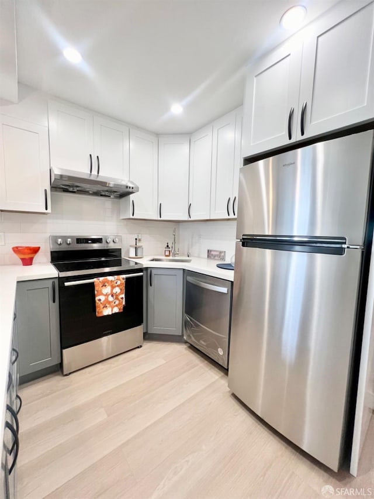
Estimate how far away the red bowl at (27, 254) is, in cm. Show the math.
Edge pixels: (11, 249), (40, 249)
True size: about 25.5 cm
Size in the image = 40 - 11 = 29 px
Focal length: about 220 px
Distance = focal length * true size / size in the image = 220 * 25.5 / 29 = 193.4 cm
